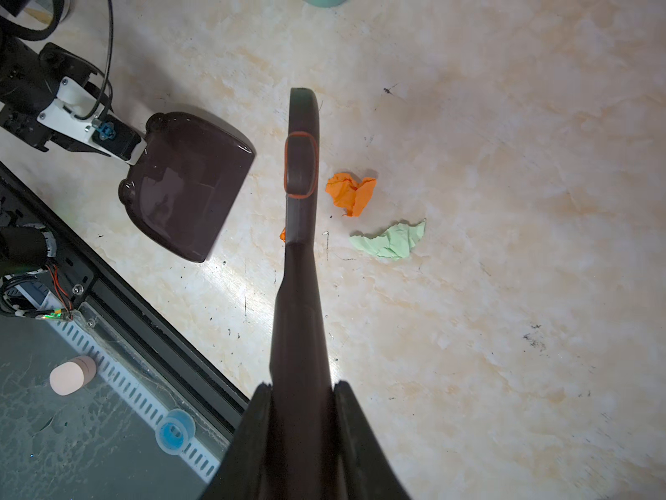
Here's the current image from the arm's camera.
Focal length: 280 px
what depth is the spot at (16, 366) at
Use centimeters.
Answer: 39.7 cm
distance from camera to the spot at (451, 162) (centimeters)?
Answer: 34.8 cm
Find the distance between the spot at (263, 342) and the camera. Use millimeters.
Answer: 377 mm
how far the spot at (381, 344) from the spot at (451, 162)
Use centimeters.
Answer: 22.5 cm
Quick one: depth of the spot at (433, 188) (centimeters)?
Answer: 35.1 cm
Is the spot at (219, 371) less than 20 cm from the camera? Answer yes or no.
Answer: no
